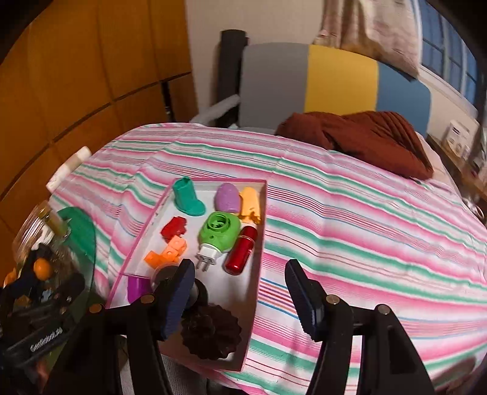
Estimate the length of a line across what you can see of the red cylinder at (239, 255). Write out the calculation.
Real span ≈ 7.2 cm
Opposite edges: (229, 274), (254, 227)
Span in the image = √((254 − 229)² + (274 − 227)²) = 53 px
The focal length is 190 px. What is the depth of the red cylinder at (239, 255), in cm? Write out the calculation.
Depth = focal length × real span ÷ span in the image = 190 × 7.2 ÷ 53 = 25.8 cm
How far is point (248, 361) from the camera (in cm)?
16.3
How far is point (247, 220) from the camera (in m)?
0.293
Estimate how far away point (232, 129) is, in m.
0.564
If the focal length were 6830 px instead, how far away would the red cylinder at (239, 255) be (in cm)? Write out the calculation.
Depth = focal length × real span ÷ span in the image = 6830 × 7.2 ÷ 53 = 927.8 cm
